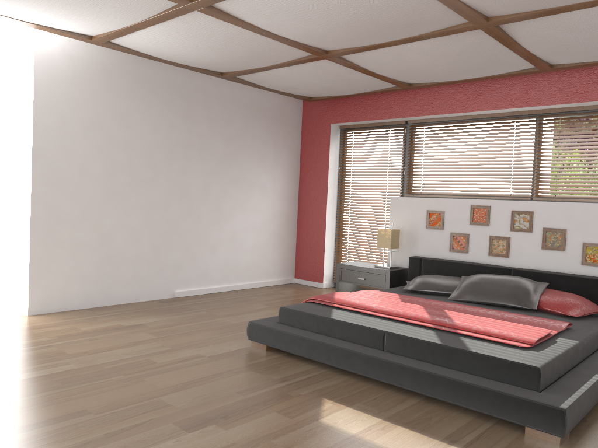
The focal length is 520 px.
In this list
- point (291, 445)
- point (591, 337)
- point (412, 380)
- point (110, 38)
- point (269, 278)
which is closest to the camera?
point (291, 445)

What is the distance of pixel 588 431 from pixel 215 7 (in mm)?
3371

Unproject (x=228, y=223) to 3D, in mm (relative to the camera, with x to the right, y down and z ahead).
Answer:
(-831, -10, 6068)

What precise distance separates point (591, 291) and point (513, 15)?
7.87 ft

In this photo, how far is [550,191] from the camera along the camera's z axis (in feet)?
16.4

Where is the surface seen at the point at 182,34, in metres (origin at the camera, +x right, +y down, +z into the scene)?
(-0.90, -1.47, 4.02)

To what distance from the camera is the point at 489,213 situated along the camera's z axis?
5.10 metres

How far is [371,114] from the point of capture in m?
6.16

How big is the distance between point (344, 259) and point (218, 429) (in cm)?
434

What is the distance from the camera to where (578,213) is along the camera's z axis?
457cm

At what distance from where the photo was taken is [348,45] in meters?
4.18

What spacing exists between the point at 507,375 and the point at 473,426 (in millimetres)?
324

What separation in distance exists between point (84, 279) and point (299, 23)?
3.03 metres

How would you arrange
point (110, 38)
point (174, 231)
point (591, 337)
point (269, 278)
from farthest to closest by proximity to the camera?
point (269, 278) → point (174, 231) → point (110, 38) → point (591, 337)

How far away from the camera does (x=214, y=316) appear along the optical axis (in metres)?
4.78

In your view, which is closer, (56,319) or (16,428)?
(16,428)

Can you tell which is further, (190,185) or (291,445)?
(190,185)

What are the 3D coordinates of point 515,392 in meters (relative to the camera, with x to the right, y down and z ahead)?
(1.08, 0.84, 2.59)

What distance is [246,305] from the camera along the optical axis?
17.5 feet

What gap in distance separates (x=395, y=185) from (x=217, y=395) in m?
3.93

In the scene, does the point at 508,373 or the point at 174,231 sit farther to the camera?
the point at 174,231

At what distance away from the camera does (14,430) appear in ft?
7.66

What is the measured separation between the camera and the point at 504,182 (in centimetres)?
535
